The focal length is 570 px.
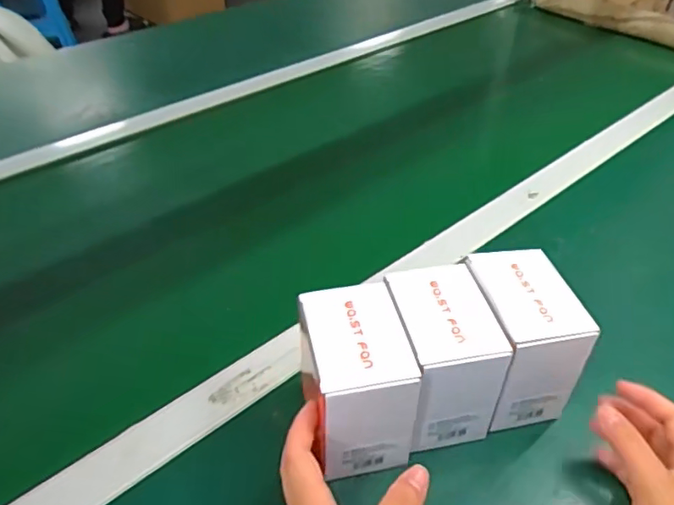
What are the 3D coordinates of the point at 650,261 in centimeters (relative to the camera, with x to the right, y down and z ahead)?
(32.0, 1.0, 58.1)

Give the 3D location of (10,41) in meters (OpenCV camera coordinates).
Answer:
(-0.638, -0.412, 1.126)

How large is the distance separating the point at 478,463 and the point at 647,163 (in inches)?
19.05

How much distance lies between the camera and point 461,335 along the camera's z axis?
372 millimetres

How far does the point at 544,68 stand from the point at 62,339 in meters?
1.010

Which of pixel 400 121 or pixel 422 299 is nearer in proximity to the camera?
pixel 422 299

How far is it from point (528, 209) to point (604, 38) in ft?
2.128

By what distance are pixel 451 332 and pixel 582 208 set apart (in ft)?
1.155

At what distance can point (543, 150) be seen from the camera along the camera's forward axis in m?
1.222

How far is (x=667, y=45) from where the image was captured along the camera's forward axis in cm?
101.9

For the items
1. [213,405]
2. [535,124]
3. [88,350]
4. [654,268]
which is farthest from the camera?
[535,124]

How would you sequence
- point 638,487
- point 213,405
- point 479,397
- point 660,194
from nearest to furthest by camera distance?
point 638,487
point 479,397
point 213,405
point 660,194

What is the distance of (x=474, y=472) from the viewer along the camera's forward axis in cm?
42.1

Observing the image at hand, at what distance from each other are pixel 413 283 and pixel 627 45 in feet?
3.021

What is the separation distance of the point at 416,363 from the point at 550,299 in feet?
0.369

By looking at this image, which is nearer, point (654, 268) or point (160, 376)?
point (654, 268)

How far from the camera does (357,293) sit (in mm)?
402

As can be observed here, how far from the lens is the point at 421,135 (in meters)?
1.239

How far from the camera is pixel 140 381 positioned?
836 mm

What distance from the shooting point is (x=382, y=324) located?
37.9cm

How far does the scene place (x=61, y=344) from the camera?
683 millimetres

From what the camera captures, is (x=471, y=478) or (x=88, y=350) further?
(x=88, y=350)

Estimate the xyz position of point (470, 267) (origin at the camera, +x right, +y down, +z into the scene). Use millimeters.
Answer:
(98, 11, 422)
